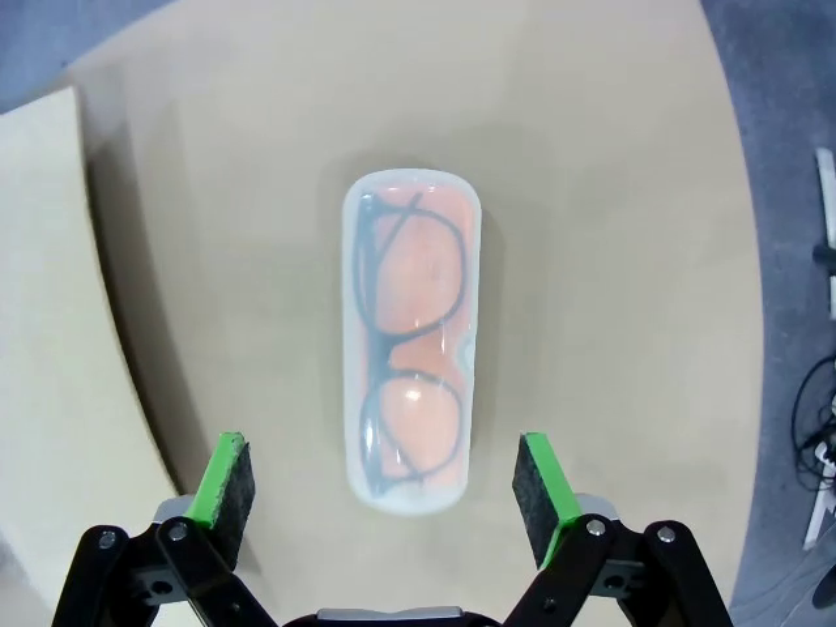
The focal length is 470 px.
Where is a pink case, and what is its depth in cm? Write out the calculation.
Position in the image: (412, 340)
Edge pixels: (343, 339), (476, 343)
Size in pixels = sqrt((476 - 343)**2 + (343 - 339)**2) = 133 px
Physical size ~ 6.7 cm
Depth = focal length * physical size / size in pixels = 470 * 6.7 / 133 = 23.7 cm
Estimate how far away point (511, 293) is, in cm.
22.6
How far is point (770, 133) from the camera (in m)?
0.929
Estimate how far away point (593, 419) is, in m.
0.236
